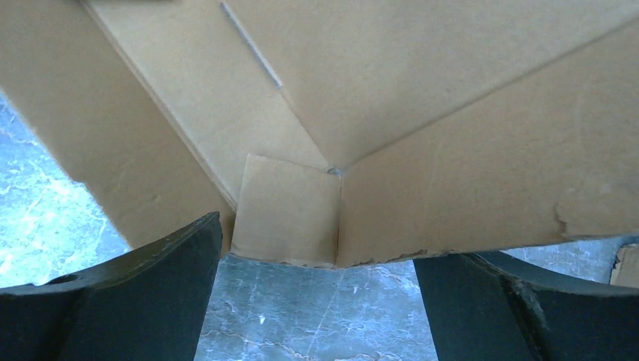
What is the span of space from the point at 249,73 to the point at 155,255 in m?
0.120

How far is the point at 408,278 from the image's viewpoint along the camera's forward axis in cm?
20.9

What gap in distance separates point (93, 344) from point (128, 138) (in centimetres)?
11.0

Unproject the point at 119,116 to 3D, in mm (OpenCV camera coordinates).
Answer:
(-93, -31, 152)

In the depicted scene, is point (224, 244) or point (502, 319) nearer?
point (502, 319)

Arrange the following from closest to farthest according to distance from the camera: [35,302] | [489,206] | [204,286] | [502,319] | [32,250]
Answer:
[35,302]
[502,319]
[489,206]
[204,286]
[32,250]

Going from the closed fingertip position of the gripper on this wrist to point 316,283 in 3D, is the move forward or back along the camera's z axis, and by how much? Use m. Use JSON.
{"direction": "forward", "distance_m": 0.040}

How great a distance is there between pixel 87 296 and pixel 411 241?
0.317 feet

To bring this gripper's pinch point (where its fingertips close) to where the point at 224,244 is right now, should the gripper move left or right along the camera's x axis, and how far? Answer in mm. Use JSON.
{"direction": "left", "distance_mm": 46}

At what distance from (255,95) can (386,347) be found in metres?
0.169

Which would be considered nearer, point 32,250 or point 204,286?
point 204,286

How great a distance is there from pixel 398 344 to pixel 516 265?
141mm

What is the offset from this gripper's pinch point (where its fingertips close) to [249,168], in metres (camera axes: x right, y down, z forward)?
(-0.034, -0.024, 0.020)

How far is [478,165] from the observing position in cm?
10.2

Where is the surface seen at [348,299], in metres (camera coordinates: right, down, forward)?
(0.018, 0.071, 0.194)

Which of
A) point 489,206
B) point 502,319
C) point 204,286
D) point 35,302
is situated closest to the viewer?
point 35,302

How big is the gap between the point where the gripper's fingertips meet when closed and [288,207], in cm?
2.5

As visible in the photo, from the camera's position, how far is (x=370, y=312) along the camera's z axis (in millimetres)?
198

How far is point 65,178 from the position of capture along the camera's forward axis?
15.4cm

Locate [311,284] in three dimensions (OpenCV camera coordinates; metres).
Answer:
(-0.004, 0.060, 0.188)

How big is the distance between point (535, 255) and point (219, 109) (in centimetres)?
25.2

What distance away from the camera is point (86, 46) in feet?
0.498

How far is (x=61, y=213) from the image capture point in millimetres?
153

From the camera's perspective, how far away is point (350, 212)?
0.168 m

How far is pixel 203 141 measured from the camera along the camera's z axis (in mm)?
174

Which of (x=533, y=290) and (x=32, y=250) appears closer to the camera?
(x=533, y=290)

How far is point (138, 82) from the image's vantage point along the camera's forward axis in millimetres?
165
